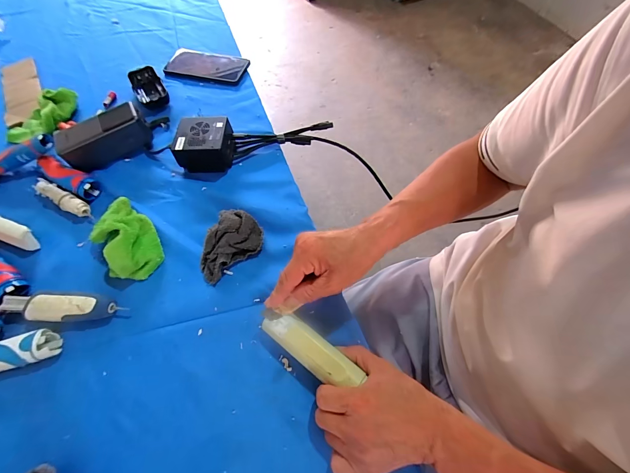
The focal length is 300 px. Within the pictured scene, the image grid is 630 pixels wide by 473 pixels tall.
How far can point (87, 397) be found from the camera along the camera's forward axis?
33.2 centimetres

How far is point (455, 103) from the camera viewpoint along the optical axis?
55.06 inches

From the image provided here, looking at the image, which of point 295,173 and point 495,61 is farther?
point 495,61

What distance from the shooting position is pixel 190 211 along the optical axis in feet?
1.455

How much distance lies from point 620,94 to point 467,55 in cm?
167.7

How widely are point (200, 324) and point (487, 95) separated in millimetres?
1570

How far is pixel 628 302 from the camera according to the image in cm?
20.7

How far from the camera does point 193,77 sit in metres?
0.601

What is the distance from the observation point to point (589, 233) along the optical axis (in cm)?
22.0

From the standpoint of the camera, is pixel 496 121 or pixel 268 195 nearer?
pixel 496 121

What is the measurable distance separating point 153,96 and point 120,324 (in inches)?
17.13

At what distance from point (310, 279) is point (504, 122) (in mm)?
268

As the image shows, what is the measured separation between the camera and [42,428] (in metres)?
0.319

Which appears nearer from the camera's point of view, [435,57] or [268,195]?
[268,195]

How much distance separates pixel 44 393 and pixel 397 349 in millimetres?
453

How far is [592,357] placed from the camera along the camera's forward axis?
248 mm

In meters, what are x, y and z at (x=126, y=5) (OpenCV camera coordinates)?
(-0.472, -0.579, 0.756)

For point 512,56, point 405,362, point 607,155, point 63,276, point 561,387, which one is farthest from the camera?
point 512,56

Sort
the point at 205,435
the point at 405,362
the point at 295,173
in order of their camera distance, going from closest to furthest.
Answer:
the point at 205,435 → the point at 405,362 → the point at 295,173

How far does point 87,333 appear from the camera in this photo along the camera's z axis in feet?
1.191

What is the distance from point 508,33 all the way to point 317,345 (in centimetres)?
196.2

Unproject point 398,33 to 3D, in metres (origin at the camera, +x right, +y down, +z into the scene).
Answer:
(0.458, -1.112, 1.658)

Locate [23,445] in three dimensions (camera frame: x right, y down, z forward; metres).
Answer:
(-0.304, 0.217, 0.314)
